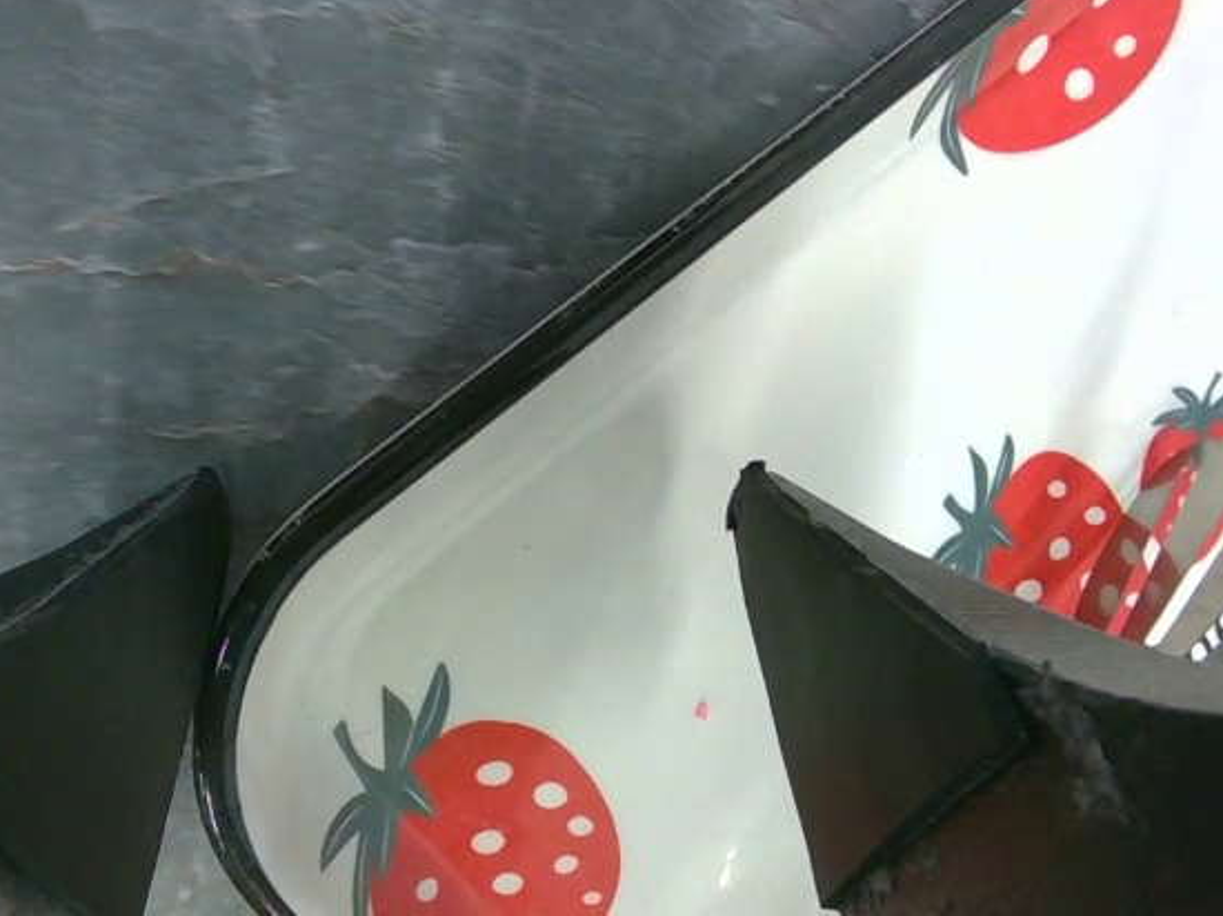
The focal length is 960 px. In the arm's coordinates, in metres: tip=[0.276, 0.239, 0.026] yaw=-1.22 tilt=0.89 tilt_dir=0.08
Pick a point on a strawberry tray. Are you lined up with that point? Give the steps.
Strawberry tray: at (1041, 310)
Spot straight below the gripper: (459, 483)
Error right in the picture ≈ 0.122 m
Error up in the picture ≈ 0.030 m
Picture right, in the arm's axes = (cos(yaw), sin(yaw)) = (cos(-1.22), sin(-1.22)) = (0.344, -0.939)
Picture up, in the arm's axes = (-sin(yaw), cos(yaw)) = (0.939, 0.344)
Move = error right × picture right + error up × picture up = 0.122 × (0.344, -0.939) + 0.030 × (0.939, 0.344) = (0.070, -0.104) m
Target = tip + move = (0.276, 0.239) + (0.070, -0.104) = (0.346, 0.135) m
Distance to move = √(0.070² + (-0.104)²) = 0.125 m
Lined up (within 0.02 m)? 0.125 ≥ 0.02, so no
